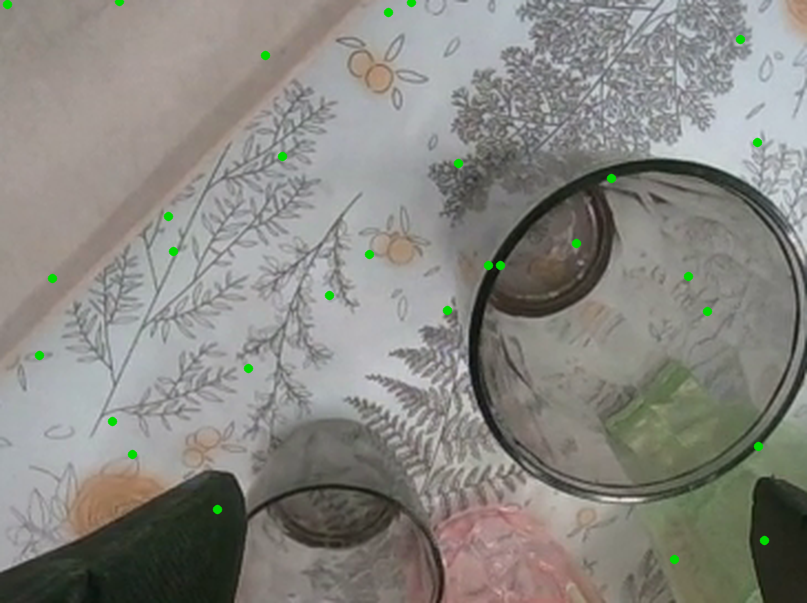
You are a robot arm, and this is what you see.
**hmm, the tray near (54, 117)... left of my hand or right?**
Left.

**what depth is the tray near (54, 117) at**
28.7 cm.

